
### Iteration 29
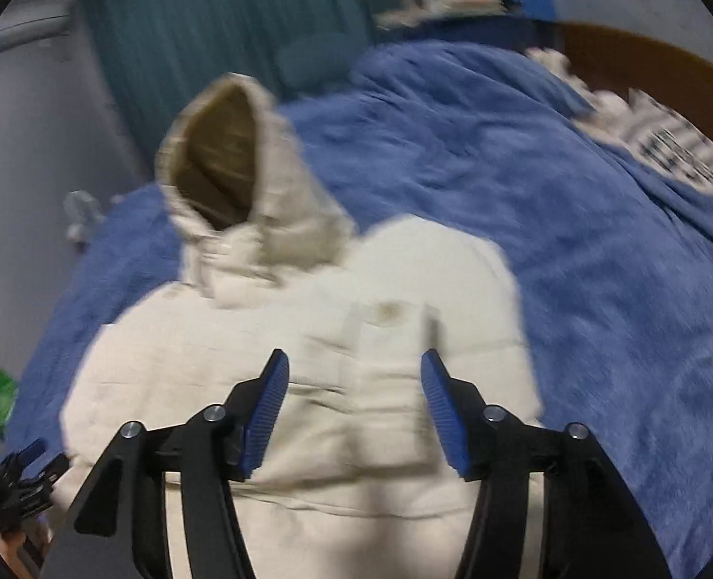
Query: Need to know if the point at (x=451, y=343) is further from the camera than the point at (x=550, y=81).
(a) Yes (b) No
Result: (b)
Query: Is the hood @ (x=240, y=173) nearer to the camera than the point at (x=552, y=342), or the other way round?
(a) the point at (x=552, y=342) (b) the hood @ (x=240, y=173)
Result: (a)
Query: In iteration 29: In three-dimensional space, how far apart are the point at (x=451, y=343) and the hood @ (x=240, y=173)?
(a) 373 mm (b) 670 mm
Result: (a)
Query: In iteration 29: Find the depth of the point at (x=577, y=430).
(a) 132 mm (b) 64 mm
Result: (b)

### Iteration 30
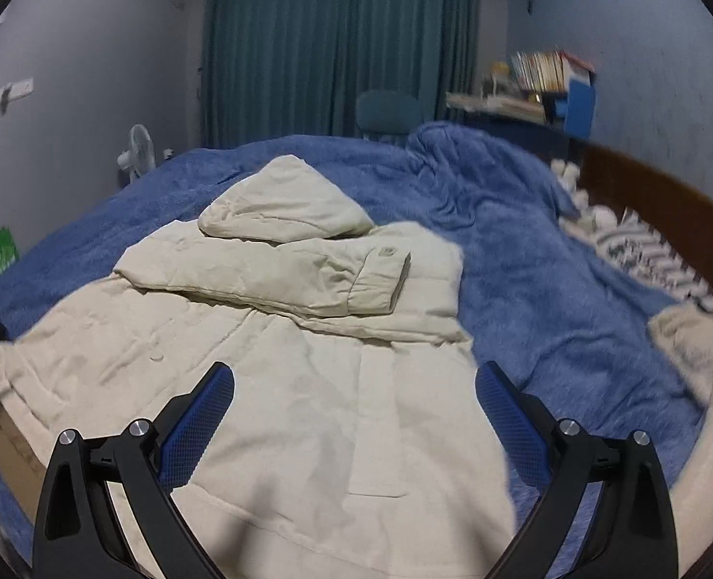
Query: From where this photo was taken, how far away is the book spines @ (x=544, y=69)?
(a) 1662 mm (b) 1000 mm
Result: (b)
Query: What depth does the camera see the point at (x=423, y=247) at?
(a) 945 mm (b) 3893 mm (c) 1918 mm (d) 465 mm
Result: (d)
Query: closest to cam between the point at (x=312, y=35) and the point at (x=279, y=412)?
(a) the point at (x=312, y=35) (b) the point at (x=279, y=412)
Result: (b)

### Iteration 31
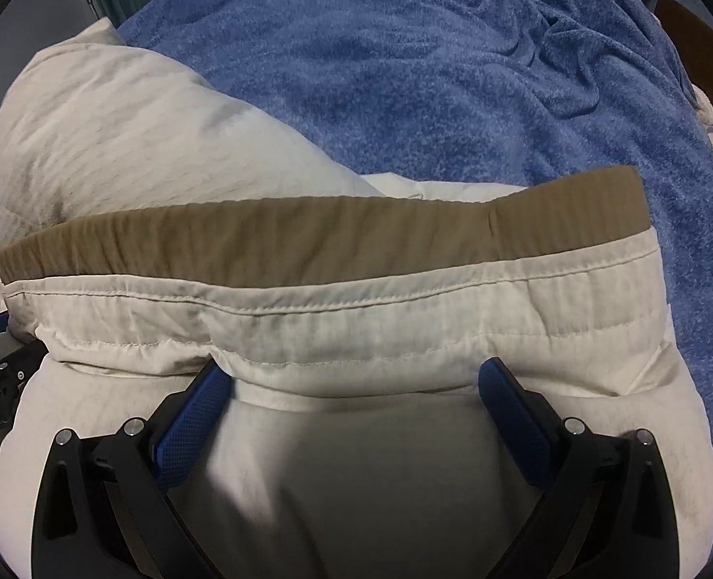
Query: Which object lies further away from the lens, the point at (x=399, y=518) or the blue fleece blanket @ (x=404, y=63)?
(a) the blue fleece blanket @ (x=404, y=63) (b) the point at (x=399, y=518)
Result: (a)
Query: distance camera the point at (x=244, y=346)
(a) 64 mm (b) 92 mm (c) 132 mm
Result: (b)

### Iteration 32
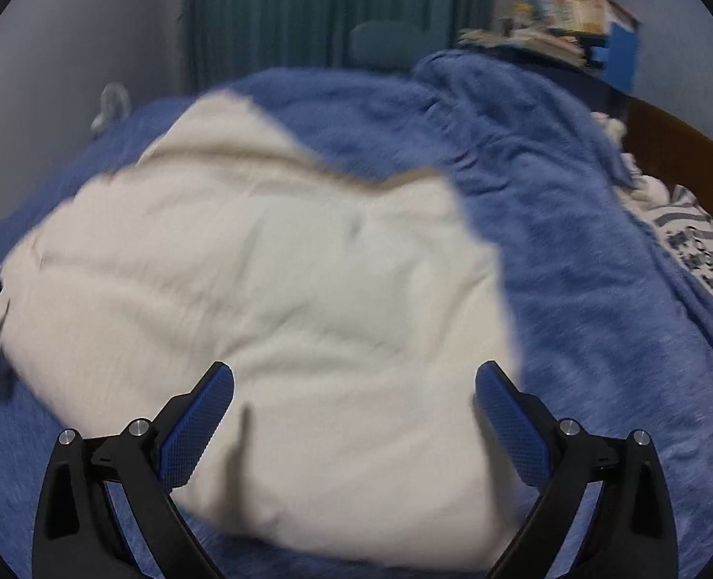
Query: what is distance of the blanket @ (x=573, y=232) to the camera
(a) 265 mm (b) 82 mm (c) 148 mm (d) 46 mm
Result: (a)
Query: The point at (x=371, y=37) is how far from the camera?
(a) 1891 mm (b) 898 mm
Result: (b)
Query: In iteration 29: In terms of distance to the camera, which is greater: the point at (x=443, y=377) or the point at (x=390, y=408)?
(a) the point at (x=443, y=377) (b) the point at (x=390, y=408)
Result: (b)
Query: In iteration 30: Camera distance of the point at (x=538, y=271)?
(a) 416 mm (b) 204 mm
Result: (a)
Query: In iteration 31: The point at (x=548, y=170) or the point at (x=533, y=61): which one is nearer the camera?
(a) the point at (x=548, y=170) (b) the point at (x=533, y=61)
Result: (a)
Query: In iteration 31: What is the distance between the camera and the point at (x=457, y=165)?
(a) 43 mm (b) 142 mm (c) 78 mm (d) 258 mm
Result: (b)
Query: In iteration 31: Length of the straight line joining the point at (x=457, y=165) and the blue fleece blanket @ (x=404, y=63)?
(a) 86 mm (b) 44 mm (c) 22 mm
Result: (a)
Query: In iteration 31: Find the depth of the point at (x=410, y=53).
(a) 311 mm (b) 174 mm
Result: (b)
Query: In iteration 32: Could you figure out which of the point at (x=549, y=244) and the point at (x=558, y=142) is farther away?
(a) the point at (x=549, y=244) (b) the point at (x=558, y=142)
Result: (b)
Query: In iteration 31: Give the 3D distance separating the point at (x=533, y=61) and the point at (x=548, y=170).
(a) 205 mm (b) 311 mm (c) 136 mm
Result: (a)
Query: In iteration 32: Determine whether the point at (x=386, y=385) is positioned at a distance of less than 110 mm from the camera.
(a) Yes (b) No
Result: (b)
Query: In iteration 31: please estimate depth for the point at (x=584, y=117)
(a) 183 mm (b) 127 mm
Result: (a)
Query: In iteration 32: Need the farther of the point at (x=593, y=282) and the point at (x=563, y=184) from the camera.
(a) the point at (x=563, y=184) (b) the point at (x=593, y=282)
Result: (a)
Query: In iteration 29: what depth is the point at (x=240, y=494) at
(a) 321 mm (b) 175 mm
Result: (b)
